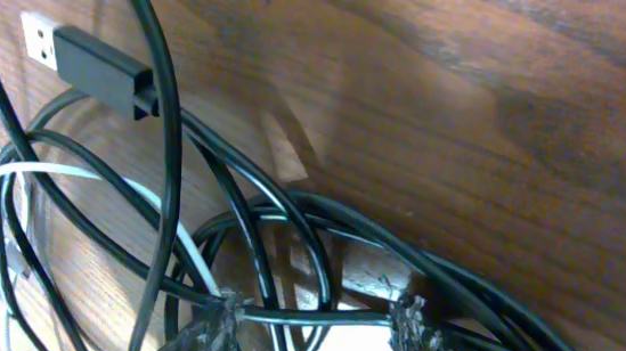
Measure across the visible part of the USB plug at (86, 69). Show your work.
True span ~ 2.0 cm
Opposite edges: (75, 89), (103, 41)
Apparent span = sqrt((103 - 75)**2 + (89 - 41)**2) = 56 px
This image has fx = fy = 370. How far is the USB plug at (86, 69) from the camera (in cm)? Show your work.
Distance = focal length * true span / apparent span = 370 * 2.0 / 56 = 13.2 cm
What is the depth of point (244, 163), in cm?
10.2
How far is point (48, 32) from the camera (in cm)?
14.7
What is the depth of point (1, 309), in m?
0.236
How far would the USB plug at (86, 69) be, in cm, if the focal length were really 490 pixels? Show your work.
Distance = focal length * true span / apparent span = 490 * 2.0 / 56 = 17.5 cm
